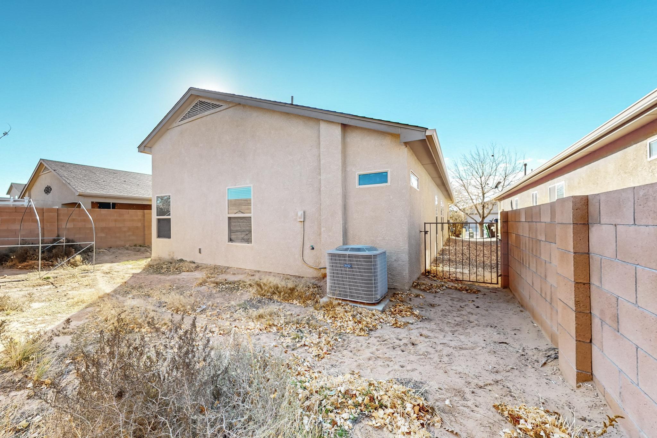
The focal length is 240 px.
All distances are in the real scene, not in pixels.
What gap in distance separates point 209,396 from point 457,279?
629cm

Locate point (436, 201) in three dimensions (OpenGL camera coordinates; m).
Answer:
(5.38, 0.88, -12.12)

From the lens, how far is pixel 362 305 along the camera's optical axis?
4.42 meters

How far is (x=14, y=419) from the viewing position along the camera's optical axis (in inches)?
73.8

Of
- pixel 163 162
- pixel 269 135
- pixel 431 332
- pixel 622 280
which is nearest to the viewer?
pixel 622 280

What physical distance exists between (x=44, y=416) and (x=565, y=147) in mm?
11065

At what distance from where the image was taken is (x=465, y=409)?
1957 millimetres

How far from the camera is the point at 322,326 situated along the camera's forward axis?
12.2ft

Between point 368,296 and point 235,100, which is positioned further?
point 235,100

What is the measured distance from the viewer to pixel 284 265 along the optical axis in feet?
22.1

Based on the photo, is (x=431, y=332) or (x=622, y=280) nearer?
(x=622, y=280)

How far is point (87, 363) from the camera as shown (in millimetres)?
1761

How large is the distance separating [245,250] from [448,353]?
5.99 metres

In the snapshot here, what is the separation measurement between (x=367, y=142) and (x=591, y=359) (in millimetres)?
4731

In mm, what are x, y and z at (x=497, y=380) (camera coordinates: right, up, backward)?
(1609, -1540, -2328)

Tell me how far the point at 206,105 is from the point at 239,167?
2.66 m

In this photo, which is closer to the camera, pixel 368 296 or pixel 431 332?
pixel 431 332

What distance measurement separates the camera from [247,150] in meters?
7.26

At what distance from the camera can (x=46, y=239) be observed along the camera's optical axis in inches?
381

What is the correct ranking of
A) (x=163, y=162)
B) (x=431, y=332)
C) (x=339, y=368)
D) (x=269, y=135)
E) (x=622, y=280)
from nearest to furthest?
1. (x=622, y=280)
2. (x=339, y=368)
3. (x=431, y=332)
4. (x=269, y=135)
5. (x=163, y=162)

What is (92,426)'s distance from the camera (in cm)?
155

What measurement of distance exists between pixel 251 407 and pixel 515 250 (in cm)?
539

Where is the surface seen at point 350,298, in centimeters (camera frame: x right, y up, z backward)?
(41, -148, -456)
